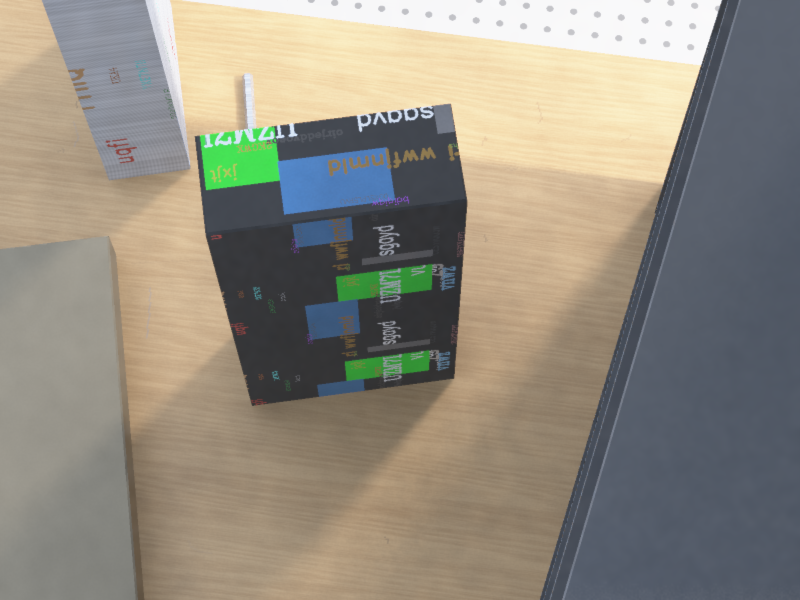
please estimate depth for the box located at [338, 250]
a. 0.400 metres
b. 0.628 metres
b. 0.628 metres
Camera distance of the spot at [448, 405]?
a. 1.310 metres
b. 0.461 metres
c. 0.777 metres
d. 2.208 metres
c. 0.777 metres
depth from camera for the spot at [66, 447]
a. 0.747 metres
b. 2.930 metres
c. 1.480 metres
a. 0.747 metres
Could you tell me how far apart the box located at [338, 250] and the spot at [432, 327] really are?
a. 0.048 metres
b. 0.099 metres
b. 0.099 metres
Hey, which is nearer the camera, the spot at [748, 18] or the spot at [432, 327]?
a. the spot at [748, 18]
b. the spot at [432, 327]
a. the spot at [748, 18]
